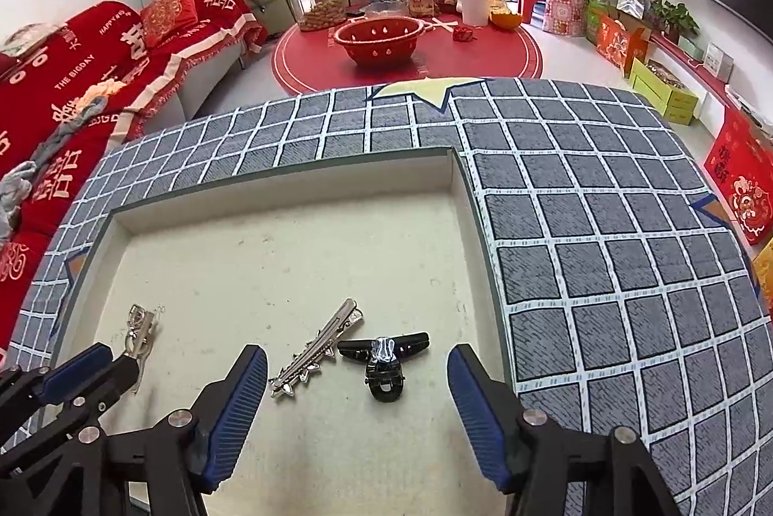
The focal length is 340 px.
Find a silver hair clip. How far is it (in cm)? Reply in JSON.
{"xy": [305, 362], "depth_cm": 16.5}
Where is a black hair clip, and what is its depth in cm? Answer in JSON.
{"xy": [384, 352], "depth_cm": 14.9}
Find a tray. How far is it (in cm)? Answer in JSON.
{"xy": [254, 258], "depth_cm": 21.6}
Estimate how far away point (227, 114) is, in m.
0.35
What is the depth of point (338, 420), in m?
0.15
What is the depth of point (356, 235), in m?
0.21
